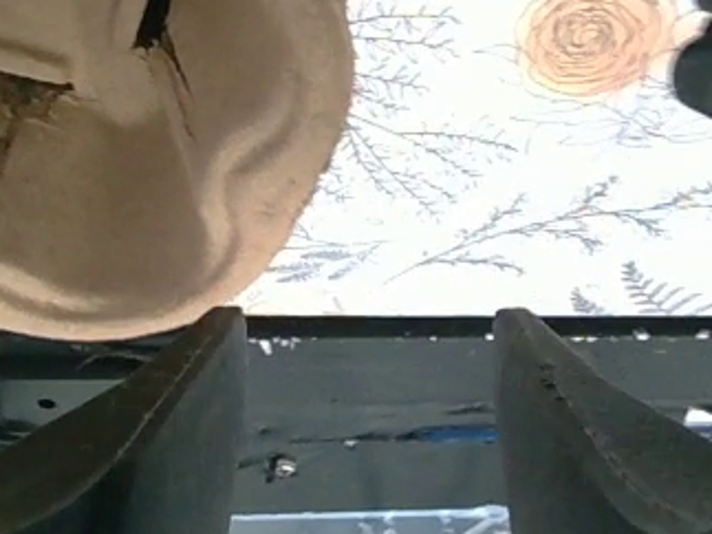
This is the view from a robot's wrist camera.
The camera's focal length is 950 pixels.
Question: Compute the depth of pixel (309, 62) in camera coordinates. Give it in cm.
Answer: 14.1 cm

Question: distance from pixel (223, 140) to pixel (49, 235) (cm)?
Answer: 4.7 cm

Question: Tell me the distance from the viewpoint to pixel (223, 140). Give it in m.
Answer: 0.158 m

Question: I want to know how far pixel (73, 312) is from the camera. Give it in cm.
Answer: 18.5 cm

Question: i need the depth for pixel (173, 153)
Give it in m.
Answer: 0.184 m

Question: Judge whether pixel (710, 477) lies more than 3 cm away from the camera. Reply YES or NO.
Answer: YES

